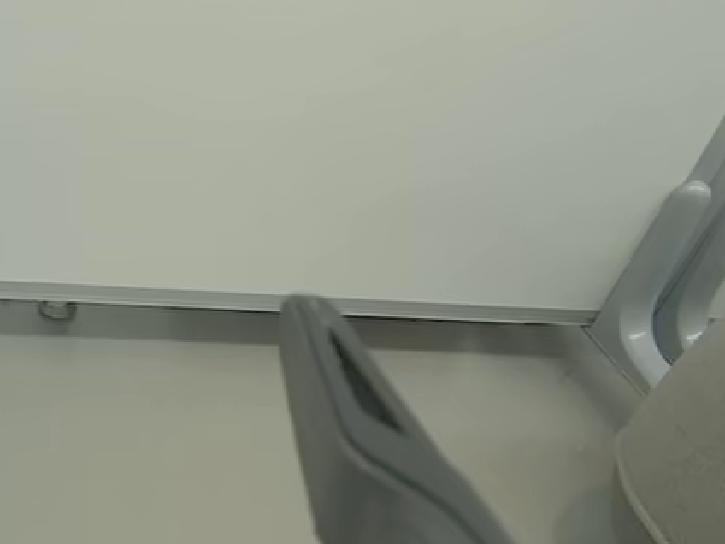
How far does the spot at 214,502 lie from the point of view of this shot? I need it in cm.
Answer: The depth is 67.9 centimetres.
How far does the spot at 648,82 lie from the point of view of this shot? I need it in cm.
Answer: The depth is 80.3 centimetres.
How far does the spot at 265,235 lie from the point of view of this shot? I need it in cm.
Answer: The depth is 75.6 centimetres.
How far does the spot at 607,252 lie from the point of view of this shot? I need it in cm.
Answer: The depth is 91.5 centimetres.
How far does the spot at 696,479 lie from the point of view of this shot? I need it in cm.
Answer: The depth is 63.2 centimetres.
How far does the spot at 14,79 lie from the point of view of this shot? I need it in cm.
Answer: The depth is 58.1 centimetres.
